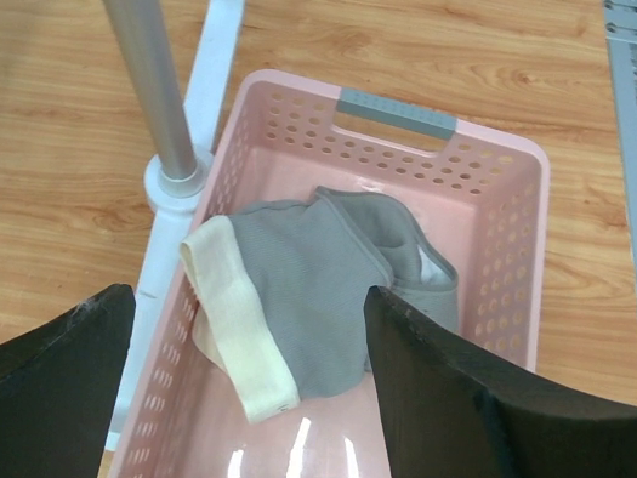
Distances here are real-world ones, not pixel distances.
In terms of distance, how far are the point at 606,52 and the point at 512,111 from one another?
4.92 inches

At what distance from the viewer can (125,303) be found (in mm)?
135

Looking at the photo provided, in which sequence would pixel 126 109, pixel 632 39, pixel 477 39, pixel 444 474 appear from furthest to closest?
1. pixel 632 39
2. pixel 477 39
3. pixel 126 109
4. pixel 444 474

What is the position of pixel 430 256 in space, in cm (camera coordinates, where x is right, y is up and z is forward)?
(8.1, -1.3, 39.2)

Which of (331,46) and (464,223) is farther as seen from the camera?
(331,46)

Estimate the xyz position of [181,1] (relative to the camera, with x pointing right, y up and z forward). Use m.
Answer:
(-0.123, 0.212, 0.452)

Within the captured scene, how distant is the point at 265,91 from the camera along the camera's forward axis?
35.1 centimetres

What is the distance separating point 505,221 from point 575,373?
12.5 cm

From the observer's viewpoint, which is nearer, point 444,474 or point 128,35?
point 444,474

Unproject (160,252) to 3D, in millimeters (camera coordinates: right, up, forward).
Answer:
(-110, -10, 356)

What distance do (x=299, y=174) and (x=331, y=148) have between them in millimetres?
35

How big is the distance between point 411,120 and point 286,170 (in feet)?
0.356

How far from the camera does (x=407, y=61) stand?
0.469 m

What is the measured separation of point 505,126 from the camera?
0.463m

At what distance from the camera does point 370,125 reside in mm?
385

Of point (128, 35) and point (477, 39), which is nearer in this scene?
point (128, 35)

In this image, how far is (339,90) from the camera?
1.145 ft

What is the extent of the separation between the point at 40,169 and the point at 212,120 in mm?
138

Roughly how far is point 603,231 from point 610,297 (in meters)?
0.056

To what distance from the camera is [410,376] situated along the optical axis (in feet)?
0.341

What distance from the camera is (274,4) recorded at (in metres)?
0.468

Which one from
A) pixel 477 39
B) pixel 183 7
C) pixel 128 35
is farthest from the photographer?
pixel 477 39

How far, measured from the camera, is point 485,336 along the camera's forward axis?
0.358 meters
